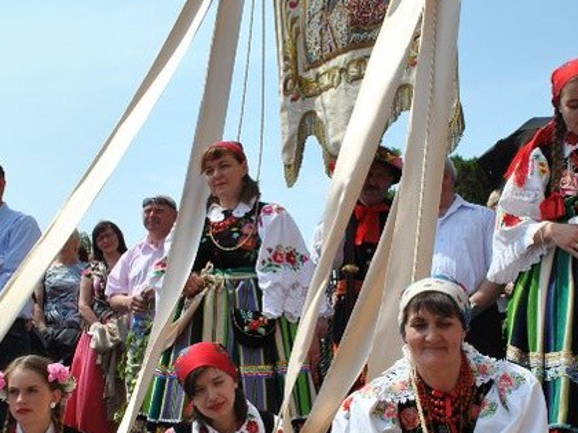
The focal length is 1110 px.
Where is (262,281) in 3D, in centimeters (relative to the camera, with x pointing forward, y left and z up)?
(461, 11, -27)

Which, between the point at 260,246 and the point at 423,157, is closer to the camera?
the point at 423,157

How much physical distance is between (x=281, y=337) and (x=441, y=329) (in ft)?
5.79

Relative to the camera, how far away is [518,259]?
3.77m

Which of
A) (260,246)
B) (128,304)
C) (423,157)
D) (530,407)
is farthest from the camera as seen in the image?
(128,304)

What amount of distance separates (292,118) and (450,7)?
228cm

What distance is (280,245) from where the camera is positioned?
4648 mm

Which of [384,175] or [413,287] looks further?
[384,175]

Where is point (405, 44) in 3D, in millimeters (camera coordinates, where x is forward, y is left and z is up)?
(3561, -371, 548)

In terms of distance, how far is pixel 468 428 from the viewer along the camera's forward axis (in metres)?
2.98

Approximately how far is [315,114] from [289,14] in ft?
1.75

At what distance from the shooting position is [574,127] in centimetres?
375

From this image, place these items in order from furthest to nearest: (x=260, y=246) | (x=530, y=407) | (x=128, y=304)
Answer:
(x=128, y=304)
(x=260, y=246)
(x=530, y=407)

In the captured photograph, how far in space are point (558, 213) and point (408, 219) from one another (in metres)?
0.68

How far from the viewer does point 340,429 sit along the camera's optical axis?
3.11 m

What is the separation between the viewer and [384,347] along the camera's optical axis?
10.5ft

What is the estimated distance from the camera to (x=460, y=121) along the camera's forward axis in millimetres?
5285

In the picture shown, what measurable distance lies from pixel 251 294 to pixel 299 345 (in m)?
1.40

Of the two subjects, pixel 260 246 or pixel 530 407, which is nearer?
pixel 530 407

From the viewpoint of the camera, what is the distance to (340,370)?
10.5 ft

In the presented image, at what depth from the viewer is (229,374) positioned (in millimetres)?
3682

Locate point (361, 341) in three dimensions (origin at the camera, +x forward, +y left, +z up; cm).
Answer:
(326, -21, -37)

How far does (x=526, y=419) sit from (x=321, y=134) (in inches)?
118
